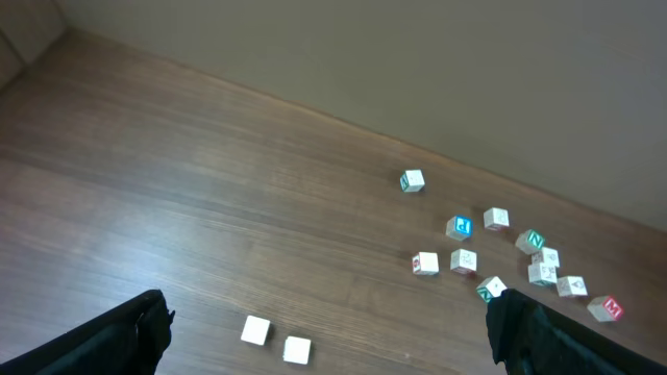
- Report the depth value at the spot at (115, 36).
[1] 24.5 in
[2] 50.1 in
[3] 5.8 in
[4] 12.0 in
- 1
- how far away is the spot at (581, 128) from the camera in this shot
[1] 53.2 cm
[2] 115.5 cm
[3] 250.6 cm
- 1
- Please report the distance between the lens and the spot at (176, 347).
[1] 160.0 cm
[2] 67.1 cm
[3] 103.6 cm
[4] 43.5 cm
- 4
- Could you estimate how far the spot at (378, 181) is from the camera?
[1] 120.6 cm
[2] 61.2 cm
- 2
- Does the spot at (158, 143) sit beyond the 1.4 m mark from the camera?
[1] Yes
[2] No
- 2
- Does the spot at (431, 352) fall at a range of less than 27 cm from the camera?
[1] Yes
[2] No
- 2
